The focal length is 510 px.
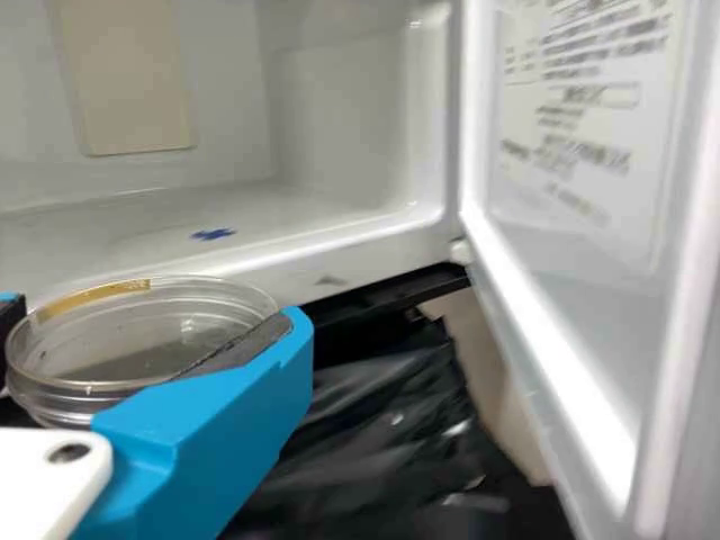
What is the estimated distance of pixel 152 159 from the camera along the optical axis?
44.6cm

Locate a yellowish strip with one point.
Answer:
(93, 297)

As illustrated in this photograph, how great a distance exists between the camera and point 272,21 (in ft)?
1.40

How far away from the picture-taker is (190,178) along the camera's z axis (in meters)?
0.46

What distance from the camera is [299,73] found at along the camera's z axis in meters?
0.43
